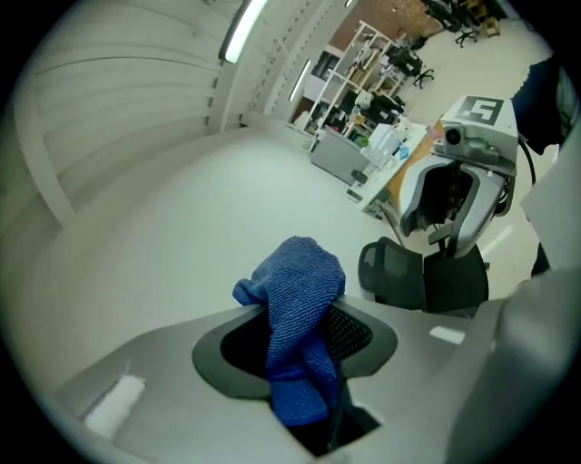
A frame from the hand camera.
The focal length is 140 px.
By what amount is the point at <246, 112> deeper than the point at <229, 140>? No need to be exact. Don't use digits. Sixty-two centimetres.
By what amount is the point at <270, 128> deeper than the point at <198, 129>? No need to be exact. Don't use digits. Eighty-nine centimetres.
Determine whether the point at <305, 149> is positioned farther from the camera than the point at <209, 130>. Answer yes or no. Yes.
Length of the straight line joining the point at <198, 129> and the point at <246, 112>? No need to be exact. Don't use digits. One hundred twenty-five centimetres.
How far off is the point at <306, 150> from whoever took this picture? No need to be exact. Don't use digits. Two hundred twenty centimetres.
